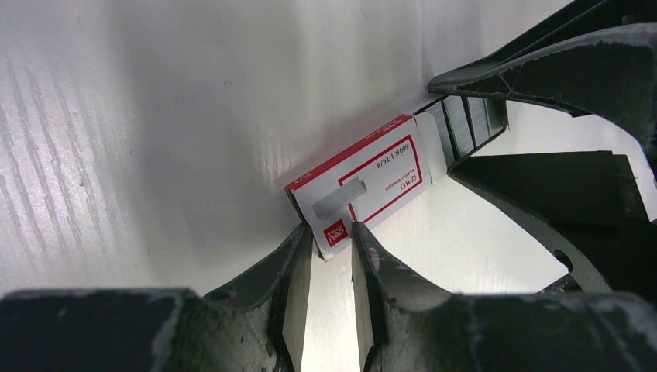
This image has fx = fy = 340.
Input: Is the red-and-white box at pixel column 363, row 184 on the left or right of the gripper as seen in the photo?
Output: right
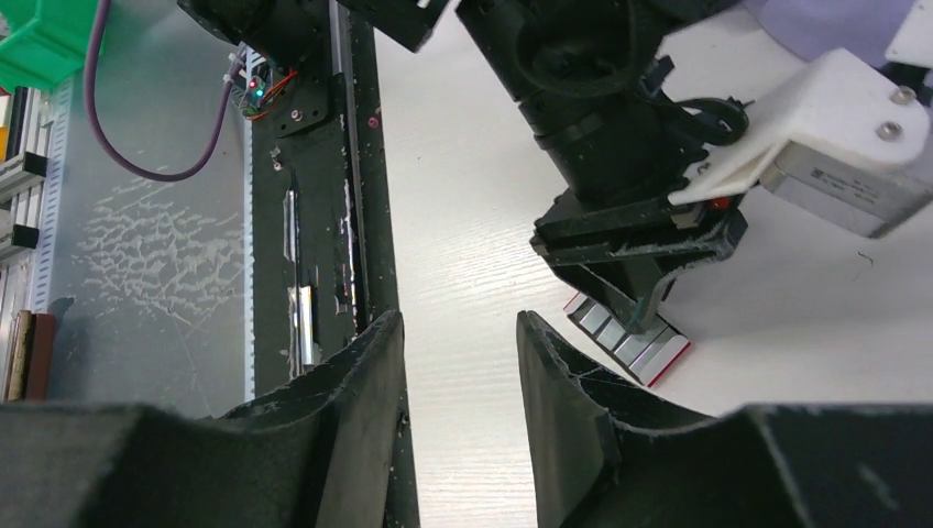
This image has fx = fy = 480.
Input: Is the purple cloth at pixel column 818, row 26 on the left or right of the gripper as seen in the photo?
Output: right
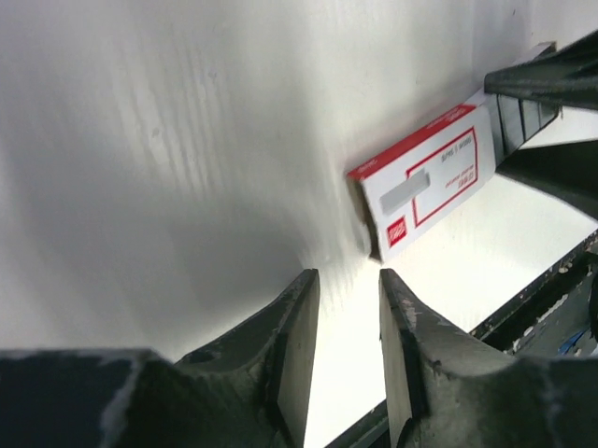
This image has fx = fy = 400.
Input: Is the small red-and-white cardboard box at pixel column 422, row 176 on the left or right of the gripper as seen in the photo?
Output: right
